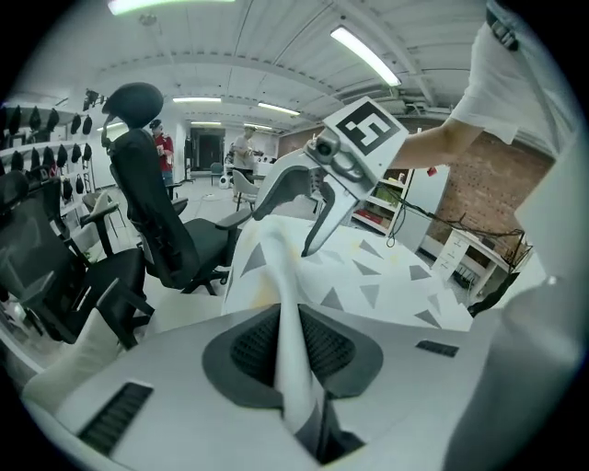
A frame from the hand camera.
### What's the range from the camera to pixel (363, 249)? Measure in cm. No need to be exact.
Maybe 38 centimeters.

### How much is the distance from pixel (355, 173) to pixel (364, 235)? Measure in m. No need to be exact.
Roughly 0.38 meters.

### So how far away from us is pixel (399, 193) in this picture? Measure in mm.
About 2047 millimeters from the camera.

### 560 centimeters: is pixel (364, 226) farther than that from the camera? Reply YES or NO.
NO

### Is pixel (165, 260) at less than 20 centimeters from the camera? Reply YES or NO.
NO

